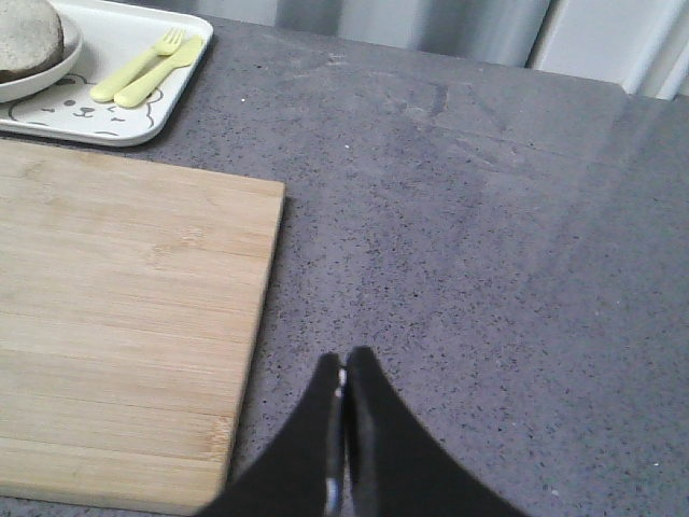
From where this photo was taken, how far away is point (547, 33)? A rough figure will do.
=> approx. 0.67 m
Is point (138, 374) more in the foreground than point (149, 276)? Yes or no?
=> yes
Distance of point (112, 56) from camera < 1 m? Yes or no?
=> yes
How far is point (438, 26) from where the picture was taken? A rough figure will do.
=> approx. 0.68 m
closest to cam between point (460, 186) and point (648, 387)?
=> point (648, 387)
Next, the distance between point (648, 387) and point (112, 56). A rough figure will do.
=> approx. 0.54 m
Taking depth into account, what's the distance between point (547, 33) and point (438, 26)? A rough figure will do.
=> approx. 0.13 m
Judging from the image, how far is point (138, 374) from point (149, 276)? A rough figure will do.
=> approx. 0.07 m
